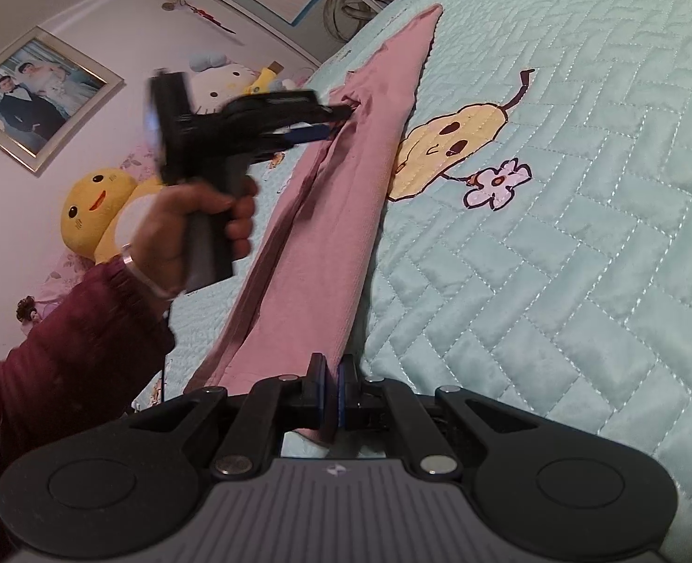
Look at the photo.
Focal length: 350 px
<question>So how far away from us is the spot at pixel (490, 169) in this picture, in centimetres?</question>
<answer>Looks like 14.6 centimetres.</answer>
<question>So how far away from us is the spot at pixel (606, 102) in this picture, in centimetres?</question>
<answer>Looks like 9.8 centimetres.</answer>
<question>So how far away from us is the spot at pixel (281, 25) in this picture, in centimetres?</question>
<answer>Looks like 212.8 centimetres.</answer>
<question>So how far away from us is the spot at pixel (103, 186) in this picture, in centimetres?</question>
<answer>Looks like 99.8 centimetres.</answer>
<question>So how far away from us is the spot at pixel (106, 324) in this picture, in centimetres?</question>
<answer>Looks like 23.8 centimetres.</answer>
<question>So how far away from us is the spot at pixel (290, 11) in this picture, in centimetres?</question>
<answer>Looks like 200.4 centimetres.</answer>
